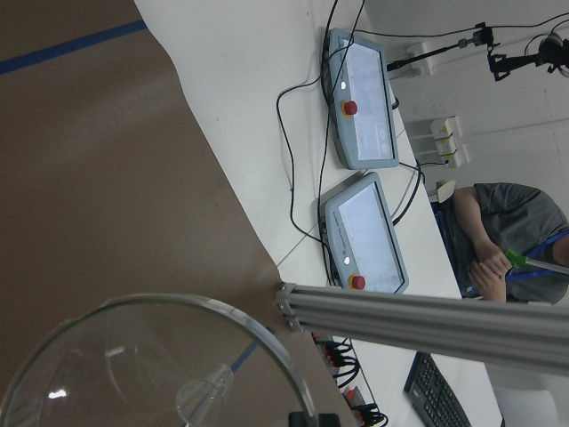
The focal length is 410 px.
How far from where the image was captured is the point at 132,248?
430mm

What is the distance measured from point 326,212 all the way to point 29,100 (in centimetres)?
52.9

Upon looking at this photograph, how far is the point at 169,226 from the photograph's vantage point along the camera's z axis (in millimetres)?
461

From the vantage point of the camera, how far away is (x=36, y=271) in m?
0.36

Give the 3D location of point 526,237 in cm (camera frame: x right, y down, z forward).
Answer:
(89.3, 8.4, 151.8)

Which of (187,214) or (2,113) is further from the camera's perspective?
(187,214)

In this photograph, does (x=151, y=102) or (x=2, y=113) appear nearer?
(x=2, y=113)

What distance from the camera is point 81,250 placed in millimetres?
393

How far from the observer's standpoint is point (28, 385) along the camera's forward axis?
0.19 metres

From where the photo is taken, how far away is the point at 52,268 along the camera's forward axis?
0.37m

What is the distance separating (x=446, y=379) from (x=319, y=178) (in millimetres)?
753

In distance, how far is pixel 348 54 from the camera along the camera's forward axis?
868 mm

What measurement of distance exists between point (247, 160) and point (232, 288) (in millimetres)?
247

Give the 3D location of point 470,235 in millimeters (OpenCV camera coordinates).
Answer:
(702, 76, 1557)

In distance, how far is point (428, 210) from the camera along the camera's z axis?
1165 millimetres

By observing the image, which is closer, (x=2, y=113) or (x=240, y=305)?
(x=2, y=113)

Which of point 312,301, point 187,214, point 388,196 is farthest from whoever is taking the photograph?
point 388,196

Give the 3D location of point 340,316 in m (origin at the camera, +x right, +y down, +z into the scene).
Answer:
(0.070, 0.125, 0.510)

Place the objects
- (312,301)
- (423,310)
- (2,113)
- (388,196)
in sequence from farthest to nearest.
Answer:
(388,196) > (312,301) > (423,310) > (2,113)

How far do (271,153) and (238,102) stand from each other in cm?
10.4

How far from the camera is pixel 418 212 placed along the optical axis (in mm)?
1118

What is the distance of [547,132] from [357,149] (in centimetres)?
161.2

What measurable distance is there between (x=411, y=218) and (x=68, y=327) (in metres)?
0.99
